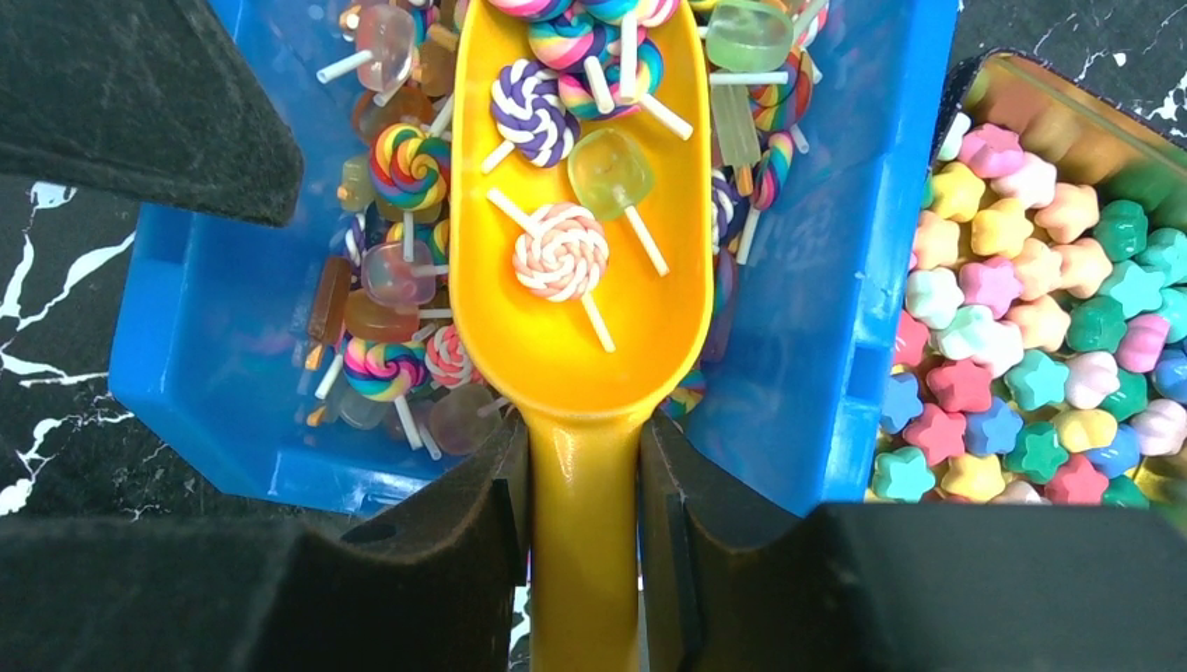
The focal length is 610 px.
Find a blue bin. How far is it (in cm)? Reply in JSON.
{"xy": [212, 381], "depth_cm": 12.9}
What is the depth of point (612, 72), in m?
0.142
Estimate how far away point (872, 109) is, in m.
0.134
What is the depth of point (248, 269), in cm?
13.6
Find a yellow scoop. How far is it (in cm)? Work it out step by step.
Location: (587, 391)
Edges: (462, 336), (703, 336)
Span in pixels = 703 - 462 = 241 px
Actual span ≈ 5.2 cm
Distance from the camera = focal length × actual span / span in pixels = 610 × 5.2 / 241 = 13.2 cm
